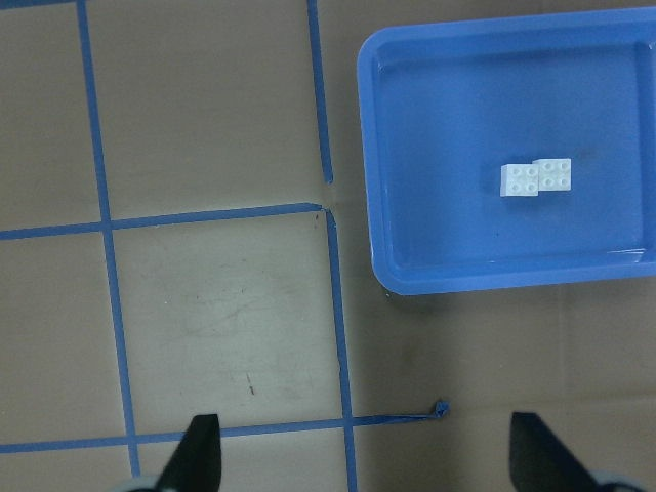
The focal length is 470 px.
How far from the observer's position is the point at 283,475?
0.532 meters

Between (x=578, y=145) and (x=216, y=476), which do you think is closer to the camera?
(x=216, y=476)

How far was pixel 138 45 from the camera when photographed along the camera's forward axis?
0.504 metres

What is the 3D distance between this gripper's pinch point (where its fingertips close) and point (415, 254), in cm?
36.2

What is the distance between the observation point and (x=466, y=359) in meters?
0.519

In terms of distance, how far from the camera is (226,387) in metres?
0.526

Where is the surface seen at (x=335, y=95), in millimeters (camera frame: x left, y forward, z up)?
(-3, 503, 159)

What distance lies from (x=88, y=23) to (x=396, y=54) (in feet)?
1.076

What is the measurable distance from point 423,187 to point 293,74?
0.183 m

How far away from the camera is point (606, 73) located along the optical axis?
49.5cm

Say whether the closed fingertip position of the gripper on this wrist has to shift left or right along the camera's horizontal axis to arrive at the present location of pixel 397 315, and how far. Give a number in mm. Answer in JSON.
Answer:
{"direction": "right", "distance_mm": 59}

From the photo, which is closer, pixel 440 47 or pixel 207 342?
pixel 440 47

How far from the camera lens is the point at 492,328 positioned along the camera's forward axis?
51.7 centimetres

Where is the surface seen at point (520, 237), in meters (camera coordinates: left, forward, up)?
(-0.201, 0.508, 0.009)

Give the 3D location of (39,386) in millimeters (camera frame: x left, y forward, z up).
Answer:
(328, 529, -159)

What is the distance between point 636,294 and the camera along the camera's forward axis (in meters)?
0.511

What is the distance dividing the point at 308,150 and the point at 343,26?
0.134 m

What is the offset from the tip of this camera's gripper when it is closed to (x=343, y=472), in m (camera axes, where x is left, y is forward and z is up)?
(-0.001, 0.370, -0.195)

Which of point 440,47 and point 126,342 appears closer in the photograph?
point 440,47

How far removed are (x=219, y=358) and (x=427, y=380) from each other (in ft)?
0.757

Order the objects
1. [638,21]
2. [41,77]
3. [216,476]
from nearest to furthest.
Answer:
[216,476], [638,21], [41,77]

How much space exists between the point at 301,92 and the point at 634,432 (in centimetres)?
52.1

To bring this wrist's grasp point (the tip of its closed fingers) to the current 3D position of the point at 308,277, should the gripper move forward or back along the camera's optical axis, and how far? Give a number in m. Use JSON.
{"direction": "forward", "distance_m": 0.356}

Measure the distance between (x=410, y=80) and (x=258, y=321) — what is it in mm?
305

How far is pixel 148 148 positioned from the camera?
0.511m

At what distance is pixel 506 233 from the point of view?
50.8cm

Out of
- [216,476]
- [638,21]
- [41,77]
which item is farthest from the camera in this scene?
[41,77]
